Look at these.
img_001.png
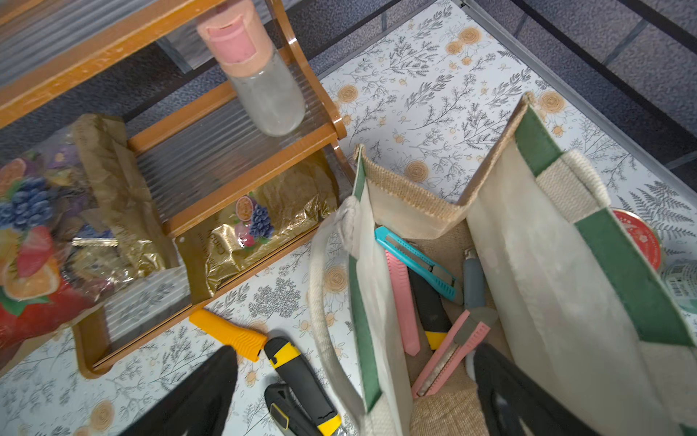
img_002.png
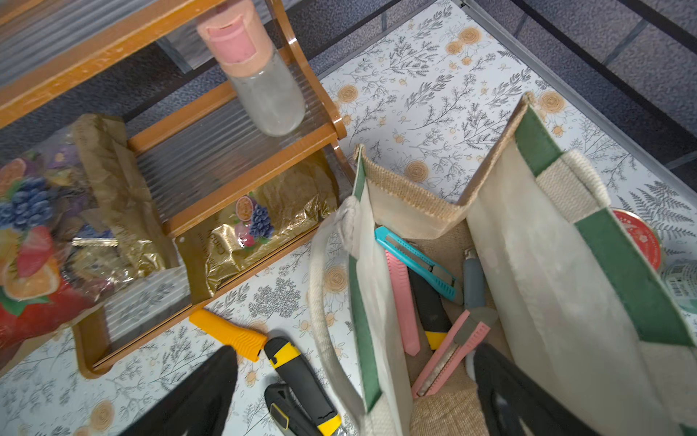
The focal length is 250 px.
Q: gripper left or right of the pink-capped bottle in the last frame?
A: right
